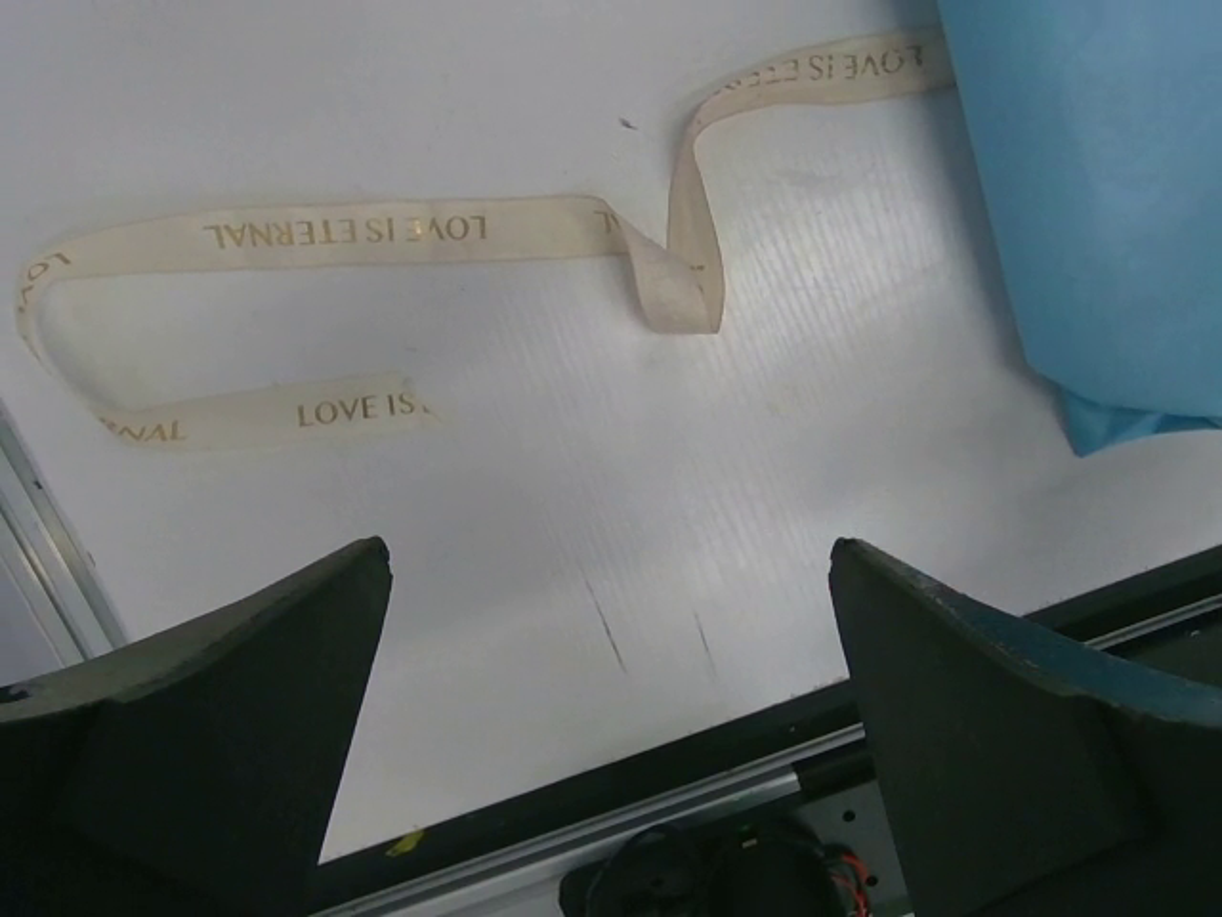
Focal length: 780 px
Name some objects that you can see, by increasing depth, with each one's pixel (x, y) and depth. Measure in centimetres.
blue fabric: [1095, 127], 26.6 cm
cream printed ribbon: [680, 285], 32.6 cm

